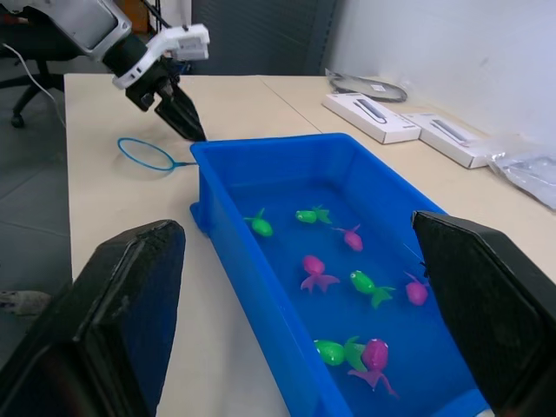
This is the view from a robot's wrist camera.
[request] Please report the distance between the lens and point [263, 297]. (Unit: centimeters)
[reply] Maybe 23.0 cm.
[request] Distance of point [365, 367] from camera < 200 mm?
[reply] no
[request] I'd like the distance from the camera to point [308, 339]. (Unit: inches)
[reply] The camera is 7.4 in from point [308, 339].
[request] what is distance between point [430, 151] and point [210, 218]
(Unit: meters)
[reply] Approximately 0.479 m.
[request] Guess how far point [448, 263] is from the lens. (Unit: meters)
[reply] The camera is 0.081 m from point [448, 263].
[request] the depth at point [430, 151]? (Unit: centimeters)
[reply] 62.9 cm from the camera.
